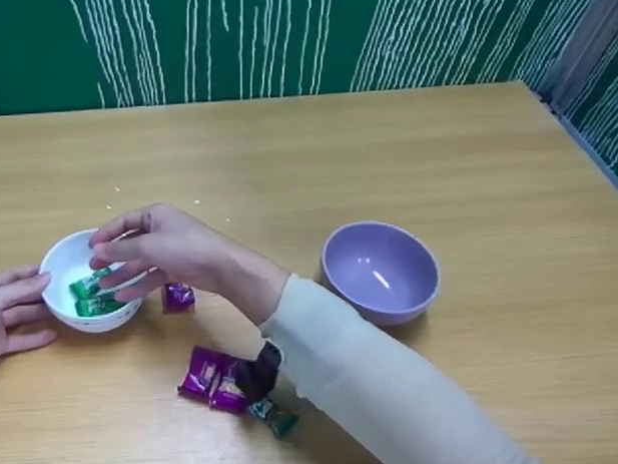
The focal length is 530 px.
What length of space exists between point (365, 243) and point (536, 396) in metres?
0.204

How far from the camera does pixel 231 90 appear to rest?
0.809 metres

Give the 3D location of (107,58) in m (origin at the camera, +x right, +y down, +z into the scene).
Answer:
(-0.282, -0.250, 0.706)

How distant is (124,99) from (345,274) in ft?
1.438

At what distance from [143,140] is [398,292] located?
0.404 m

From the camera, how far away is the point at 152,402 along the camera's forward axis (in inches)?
19.53

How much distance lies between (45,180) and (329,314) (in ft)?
1.454

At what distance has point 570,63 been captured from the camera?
0.925m

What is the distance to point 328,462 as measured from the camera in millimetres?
497

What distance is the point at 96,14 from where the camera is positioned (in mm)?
655

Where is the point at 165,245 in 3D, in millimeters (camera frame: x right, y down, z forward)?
(-121, 12, 443)

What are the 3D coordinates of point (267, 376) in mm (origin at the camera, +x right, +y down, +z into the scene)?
(-35, 119, 450)

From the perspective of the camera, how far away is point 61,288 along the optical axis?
53.5cm

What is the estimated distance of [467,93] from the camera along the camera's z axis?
0.907 m

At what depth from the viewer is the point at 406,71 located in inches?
34.46

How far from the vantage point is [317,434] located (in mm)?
506
